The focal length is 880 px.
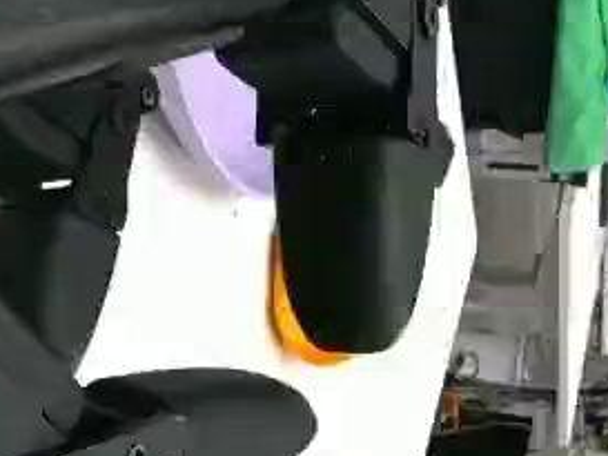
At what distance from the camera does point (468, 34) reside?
41.45 inches

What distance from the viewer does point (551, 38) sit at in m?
1.03

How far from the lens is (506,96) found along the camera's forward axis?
110.3 centimetres

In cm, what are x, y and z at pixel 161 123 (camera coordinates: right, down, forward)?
(-5.5, -4.0, 34.1)

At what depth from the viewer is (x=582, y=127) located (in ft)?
3.57

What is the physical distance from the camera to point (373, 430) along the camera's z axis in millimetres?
628

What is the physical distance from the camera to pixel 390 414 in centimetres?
66.4

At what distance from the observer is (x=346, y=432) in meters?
0.57

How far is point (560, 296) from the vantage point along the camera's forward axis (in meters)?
1.34

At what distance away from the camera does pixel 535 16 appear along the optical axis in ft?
3.33
